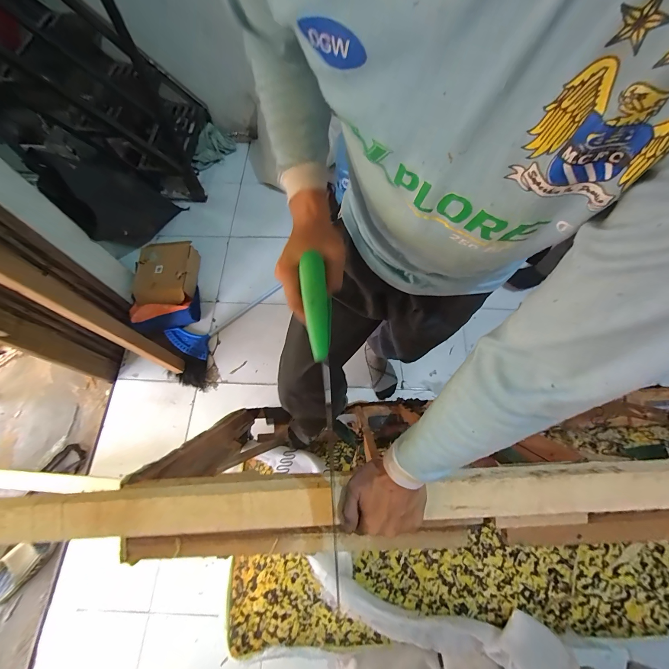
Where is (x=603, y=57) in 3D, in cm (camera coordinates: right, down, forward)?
(11.5, -11.9, 12.7)

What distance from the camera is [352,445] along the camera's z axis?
40.53 inches

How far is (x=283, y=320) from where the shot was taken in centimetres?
135.8

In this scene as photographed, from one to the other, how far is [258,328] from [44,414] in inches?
35.67

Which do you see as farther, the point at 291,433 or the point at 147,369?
the point at 147,369

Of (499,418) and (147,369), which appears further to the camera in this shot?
(147,369)

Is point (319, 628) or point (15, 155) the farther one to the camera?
point (15, 155)

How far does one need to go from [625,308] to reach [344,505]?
393mm

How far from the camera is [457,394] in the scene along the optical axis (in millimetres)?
321

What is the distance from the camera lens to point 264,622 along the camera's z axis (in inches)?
32.74

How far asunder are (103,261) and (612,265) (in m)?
1.80

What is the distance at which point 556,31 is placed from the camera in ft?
0.43

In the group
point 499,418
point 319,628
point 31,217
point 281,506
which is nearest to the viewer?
point 499,418

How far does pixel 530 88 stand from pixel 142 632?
1496 mm

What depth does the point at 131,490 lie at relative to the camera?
1.504 feet

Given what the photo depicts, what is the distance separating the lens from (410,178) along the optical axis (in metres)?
0.25

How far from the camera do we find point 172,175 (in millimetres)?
1535

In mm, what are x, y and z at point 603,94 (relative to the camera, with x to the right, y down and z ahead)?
(123, -110, 135)

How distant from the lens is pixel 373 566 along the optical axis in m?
0.87

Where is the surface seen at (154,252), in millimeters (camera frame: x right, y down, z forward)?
(-816, -372, 1338)

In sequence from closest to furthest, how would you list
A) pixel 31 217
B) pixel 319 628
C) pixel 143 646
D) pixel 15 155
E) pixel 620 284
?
pixel 620 284, pixel 319 628, pixel 143 646, pixel 31 217, pixel 15 155

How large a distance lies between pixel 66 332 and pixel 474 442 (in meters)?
1.25

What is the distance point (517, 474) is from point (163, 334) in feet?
4.32
